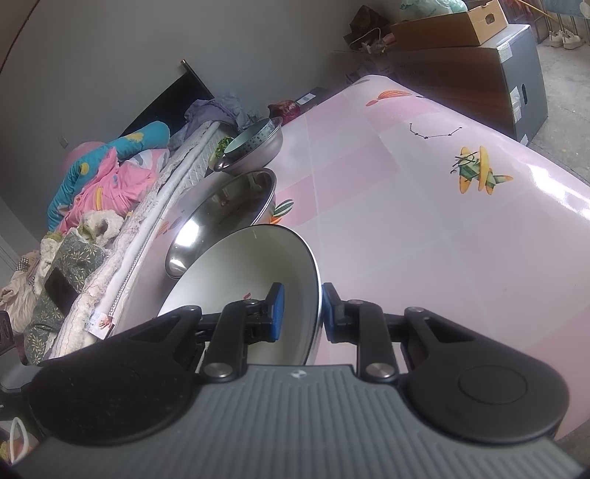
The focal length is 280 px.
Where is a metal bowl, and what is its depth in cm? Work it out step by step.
Pixel: (269, 148)
Endpoints: (227, 172), (282, 132)
Size in pixels = sqrt((282 - 227)^2 + (172 - 132)^2) = 68 px
Actual size ≈ 12.9 cm
Distance from the camera = focal length * actual size / size in pixels = 280 * 12.9 / 68 = 53.1 cm
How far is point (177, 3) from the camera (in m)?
1.387
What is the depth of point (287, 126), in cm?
62.6
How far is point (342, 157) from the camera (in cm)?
36.3
